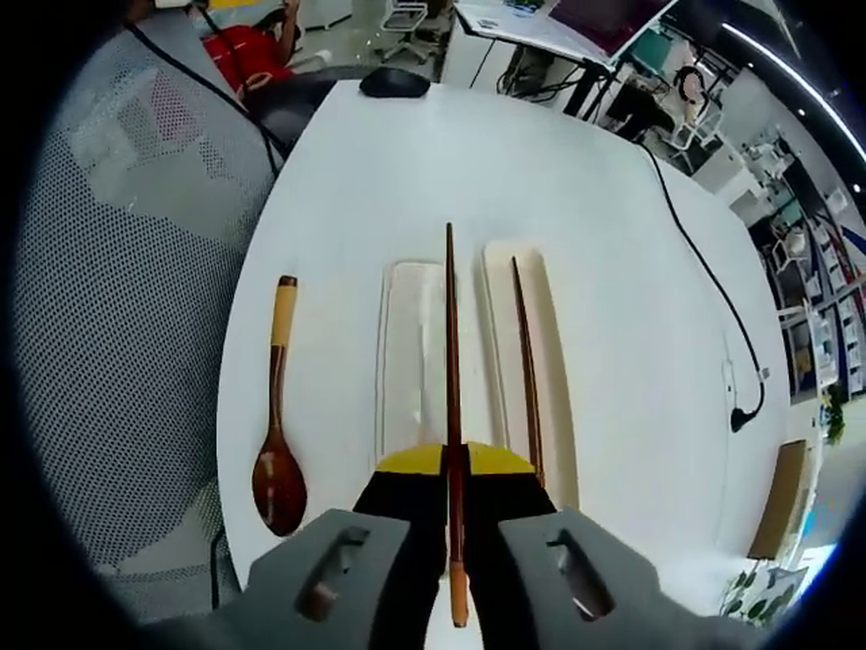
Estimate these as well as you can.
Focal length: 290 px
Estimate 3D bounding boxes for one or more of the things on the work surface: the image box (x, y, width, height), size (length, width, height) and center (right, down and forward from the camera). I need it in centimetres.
1. brown wooden spoon: [252, 276, 55, 260], [18.3, 4.0, 2.1], [-10.6, 5.2, 16.5] cm

